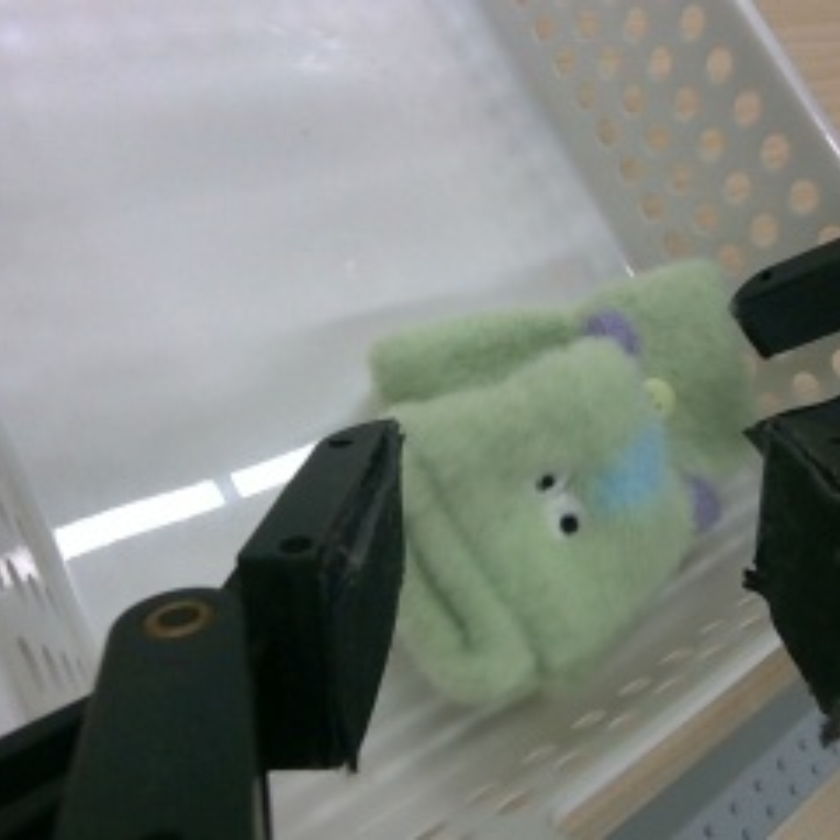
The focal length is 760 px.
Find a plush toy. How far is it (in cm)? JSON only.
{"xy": [572, 411], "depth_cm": 16.6}
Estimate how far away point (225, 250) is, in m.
0.208
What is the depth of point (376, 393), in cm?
18.5
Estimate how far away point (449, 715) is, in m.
0.190
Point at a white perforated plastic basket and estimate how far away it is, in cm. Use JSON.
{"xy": [134, 201], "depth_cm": 20.2}
